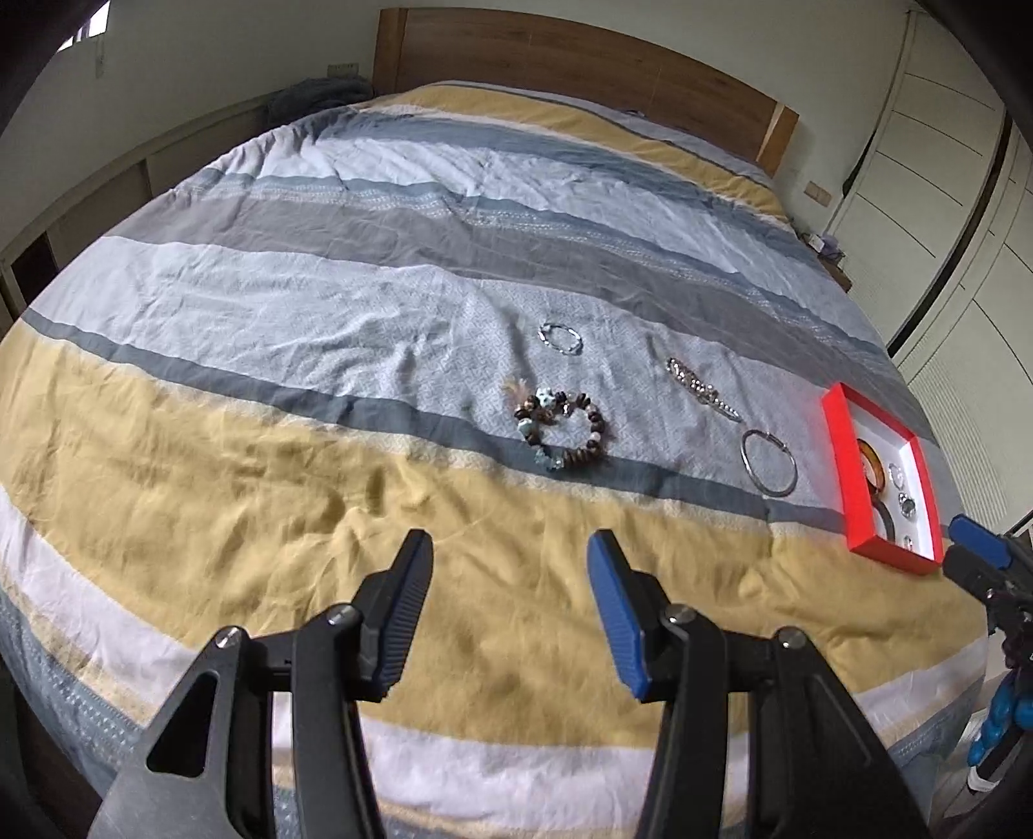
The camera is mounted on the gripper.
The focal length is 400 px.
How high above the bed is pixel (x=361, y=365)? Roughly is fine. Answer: approx. 0 millimetres
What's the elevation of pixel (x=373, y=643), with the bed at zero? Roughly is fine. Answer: approx. 132 millimetres
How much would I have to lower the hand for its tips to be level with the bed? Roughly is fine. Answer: approx. 91 millimetres
